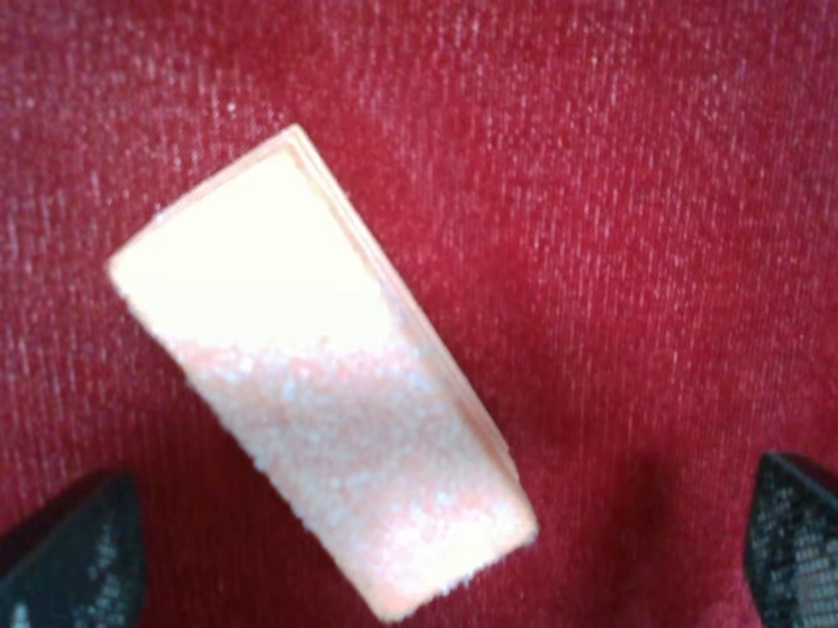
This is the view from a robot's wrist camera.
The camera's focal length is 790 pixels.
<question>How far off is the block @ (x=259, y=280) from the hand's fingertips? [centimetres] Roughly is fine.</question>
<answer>It's 5 cm.</answer>
